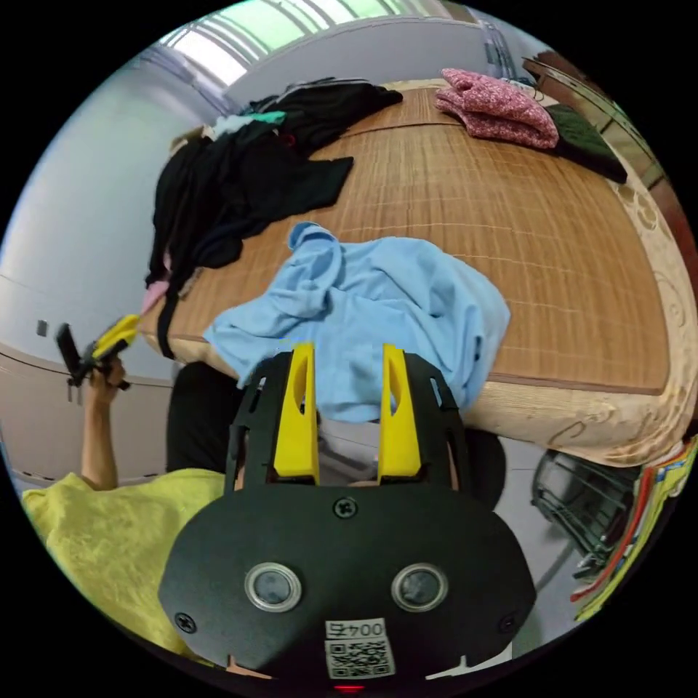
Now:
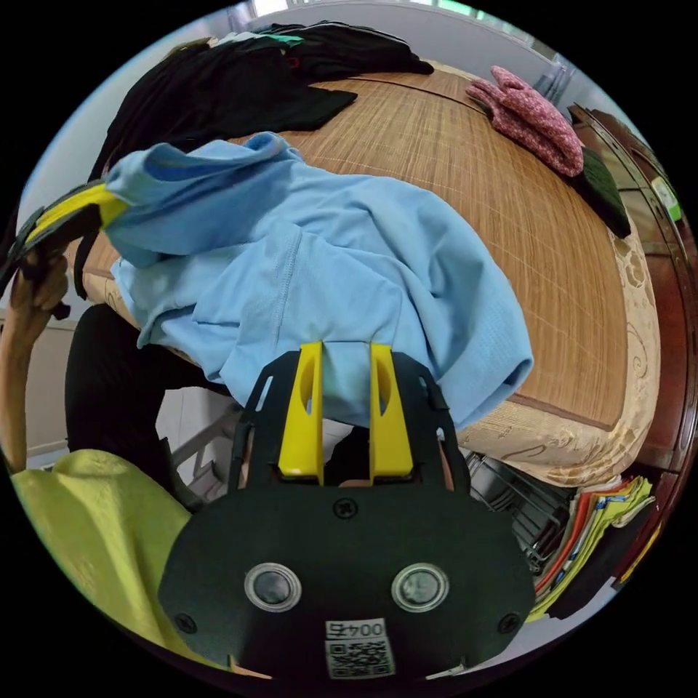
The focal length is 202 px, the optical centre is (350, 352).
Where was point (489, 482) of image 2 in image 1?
[567, 484]
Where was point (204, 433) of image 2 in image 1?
hidden
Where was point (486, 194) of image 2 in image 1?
[477, 214]
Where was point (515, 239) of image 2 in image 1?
[510, 244]
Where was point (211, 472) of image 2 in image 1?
hidden
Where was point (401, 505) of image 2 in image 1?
on the gripper
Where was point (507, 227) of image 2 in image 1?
[500, 237]
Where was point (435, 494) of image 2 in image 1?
on the gripper
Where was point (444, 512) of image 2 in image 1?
on the gripper
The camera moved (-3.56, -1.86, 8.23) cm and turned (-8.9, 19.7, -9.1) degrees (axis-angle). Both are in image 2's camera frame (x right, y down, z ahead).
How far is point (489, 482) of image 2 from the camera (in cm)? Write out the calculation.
Same point in image 1: (567, 484)
Lens distortion: too large to triangulate
Estimated depth ~ 63.4 cm
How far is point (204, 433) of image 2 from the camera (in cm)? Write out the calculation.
Same point in image 1: hidden, so can't triangulate
Estimated depth ~ 49.1 cm
